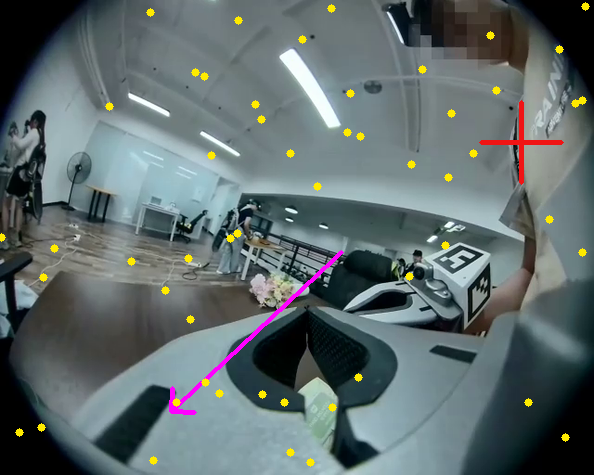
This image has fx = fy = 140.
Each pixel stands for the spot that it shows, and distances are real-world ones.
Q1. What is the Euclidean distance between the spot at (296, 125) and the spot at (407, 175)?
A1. 2.69 m.

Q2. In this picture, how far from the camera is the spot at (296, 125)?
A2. 2.83 m.

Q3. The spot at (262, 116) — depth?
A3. 2.73 m.

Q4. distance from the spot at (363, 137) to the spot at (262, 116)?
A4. 2.45 m.

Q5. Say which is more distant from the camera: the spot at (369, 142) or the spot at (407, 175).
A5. The spot at (369, 142).

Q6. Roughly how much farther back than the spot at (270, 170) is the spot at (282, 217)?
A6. 0.83 m.

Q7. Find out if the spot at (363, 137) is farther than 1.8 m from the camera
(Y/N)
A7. Y.

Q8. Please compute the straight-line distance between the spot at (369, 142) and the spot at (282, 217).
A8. 3.63 m.

